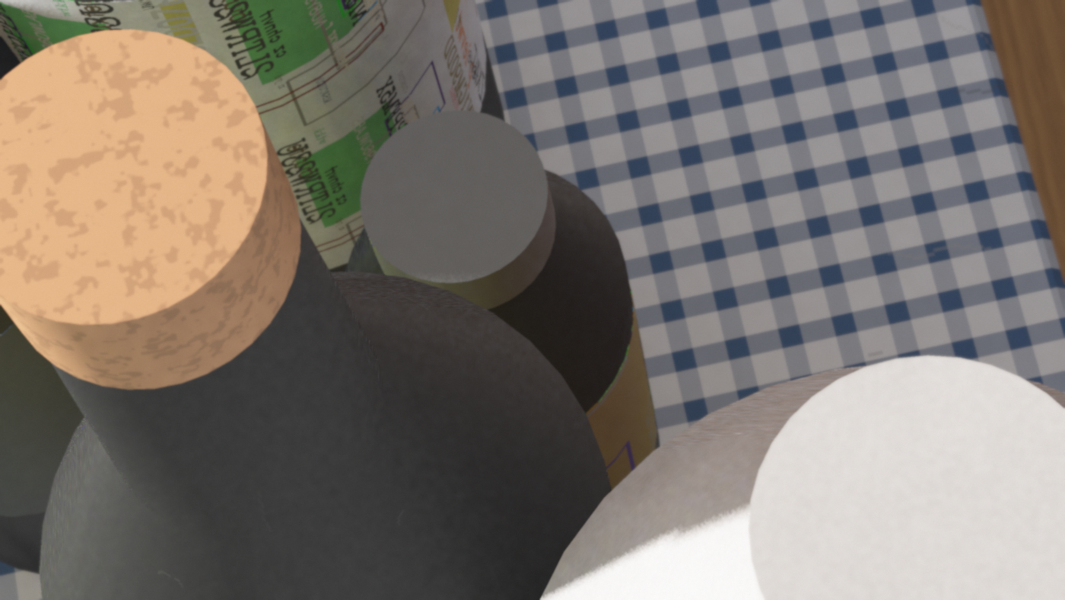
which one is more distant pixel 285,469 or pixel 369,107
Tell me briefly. Of pixel 285,469 and pixel 369,107, the more remote from the camera is pixel 369,107.
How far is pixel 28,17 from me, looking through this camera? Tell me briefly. The distance between the lens and pixel 28,17 is 17.5 inches.
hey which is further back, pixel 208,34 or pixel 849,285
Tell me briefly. Ranking pixel 208,34 and pixel 849,285 by depth, the farther comes out as pixel 849,285.
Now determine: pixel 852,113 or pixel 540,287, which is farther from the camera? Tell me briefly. Of the pair pixel 852,113 and pixel 540,287, the one farther out is pixel 852,113.
